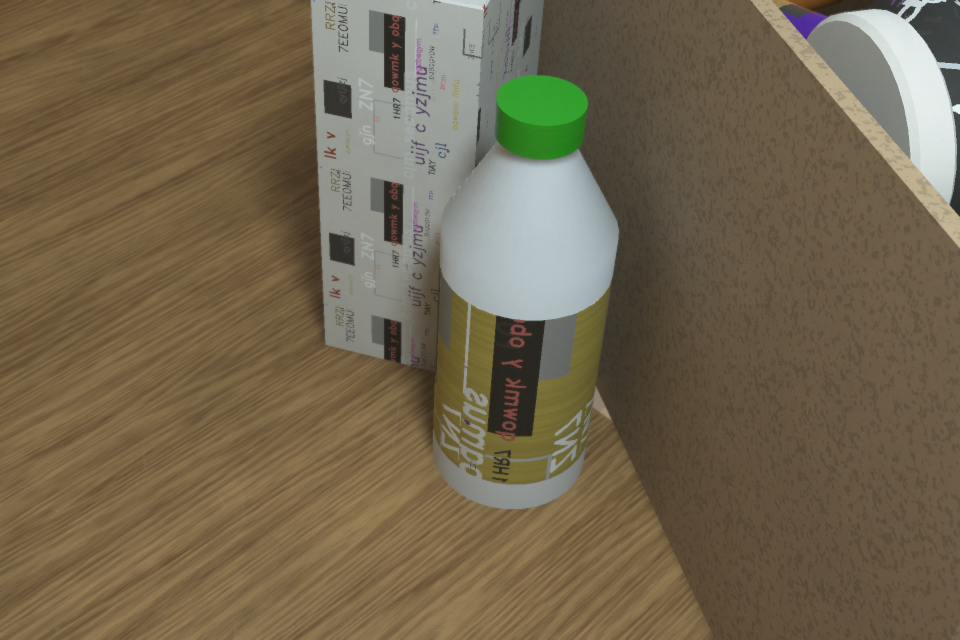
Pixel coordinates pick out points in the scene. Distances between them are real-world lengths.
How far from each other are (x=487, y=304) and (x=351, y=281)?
0.384 feet

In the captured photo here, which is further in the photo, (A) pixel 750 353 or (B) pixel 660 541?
(B) pixel 660 541

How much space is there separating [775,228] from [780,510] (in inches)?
3.53

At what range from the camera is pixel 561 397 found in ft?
1.567

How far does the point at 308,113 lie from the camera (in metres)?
0.714

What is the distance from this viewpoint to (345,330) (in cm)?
56.8

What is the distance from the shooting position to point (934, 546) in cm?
32.1

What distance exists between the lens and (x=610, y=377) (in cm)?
54.5

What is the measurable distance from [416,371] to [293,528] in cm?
9.9

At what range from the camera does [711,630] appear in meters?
0.475

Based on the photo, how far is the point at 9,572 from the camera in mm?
481

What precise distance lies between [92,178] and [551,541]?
31.6 centimetres

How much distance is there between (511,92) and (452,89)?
50 mm

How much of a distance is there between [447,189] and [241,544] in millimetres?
157

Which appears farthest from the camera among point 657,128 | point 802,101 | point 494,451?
point 494,451

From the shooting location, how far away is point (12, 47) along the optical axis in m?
0.748

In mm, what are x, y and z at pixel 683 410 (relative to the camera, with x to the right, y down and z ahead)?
(74, 33, 471)

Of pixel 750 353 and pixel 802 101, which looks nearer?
pixel 802 101

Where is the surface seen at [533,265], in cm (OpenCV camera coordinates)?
(1.8, -1.8, 43.4)

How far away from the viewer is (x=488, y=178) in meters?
0.435

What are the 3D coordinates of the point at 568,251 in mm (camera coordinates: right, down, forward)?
(30, -23, 435)

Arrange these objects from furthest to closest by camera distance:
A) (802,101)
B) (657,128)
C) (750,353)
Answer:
(657,128) → (750,353) → (802,101)

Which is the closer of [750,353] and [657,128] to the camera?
[750,353]
